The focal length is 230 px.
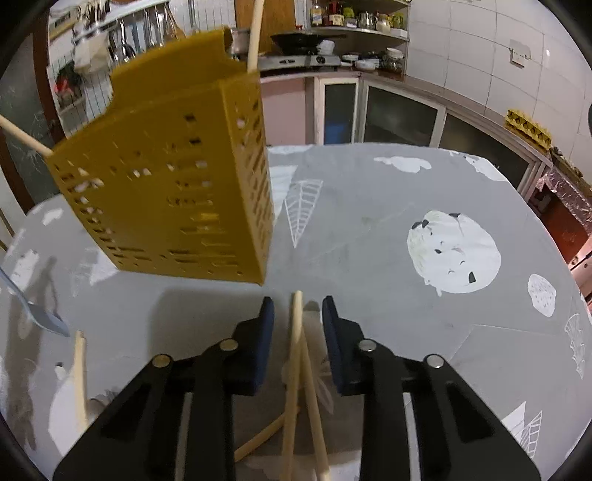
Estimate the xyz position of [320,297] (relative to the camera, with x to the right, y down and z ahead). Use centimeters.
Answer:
(1.6, 3.7, 14.9)

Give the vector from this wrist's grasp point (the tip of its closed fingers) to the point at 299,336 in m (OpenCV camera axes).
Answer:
(0.001, 0.021, 0.002)

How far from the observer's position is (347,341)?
0.079 metres

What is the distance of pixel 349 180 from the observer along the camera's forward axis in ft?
0.745

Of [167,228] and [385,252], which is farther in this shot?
[385,252]

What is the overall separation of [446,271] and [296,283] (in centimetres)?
12.1

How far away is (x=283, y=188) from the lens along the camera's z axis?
22.2 centimetres

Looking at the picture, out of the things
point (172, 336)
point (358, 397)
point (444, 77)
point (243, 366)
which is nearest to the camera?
point (243, 366)

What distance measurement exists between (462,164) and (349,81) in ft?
3.583

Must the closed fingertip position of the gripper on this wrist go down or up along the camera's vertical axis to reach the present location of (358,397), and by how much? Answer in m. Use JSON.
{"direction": "down", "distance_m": 0.052}

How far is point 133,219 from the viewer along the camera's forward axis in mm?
117

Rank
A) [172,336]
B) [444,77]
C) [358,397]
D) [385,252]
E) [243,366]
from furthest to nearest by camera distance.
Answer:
1. [444,77]
2. [385,252]
3. [172,336]
4. [358,397]
5. [243,366]

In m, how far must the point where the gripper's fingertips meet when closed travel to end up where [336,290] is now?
0.035

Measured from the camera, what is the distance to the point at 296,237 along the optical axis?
0.604ft

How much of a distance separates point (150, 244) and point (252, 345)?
109 millimetres

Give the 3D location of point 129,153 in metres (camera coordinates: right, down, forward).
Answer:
(-0.082, -0.044, 0.083)

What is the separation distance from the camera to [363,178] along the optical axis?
0.230 metres

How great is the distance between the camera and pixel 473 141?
73.2cm

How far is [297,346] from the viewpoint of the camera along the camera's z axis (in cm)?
12.7

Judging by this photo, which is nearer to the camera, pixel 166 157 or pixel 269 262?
pixel 166 157

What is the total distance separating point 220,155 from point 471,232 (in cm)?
23.1

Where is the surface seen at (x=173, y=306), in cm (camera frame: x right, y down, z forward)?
(-9.1, 4.7, 14.7)

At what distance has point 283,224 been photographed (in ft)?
0.639

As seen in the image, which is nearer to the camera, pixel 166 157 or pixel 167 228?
pixel 166 157

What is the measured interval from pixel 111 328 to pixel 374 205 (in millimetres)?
258

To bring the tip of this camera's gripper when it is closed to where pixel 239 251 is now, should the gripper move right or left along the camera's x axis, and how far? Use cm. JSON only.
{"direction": "left", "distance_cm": 3.6}

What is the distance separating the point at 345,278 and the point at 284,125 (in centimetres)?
113.8
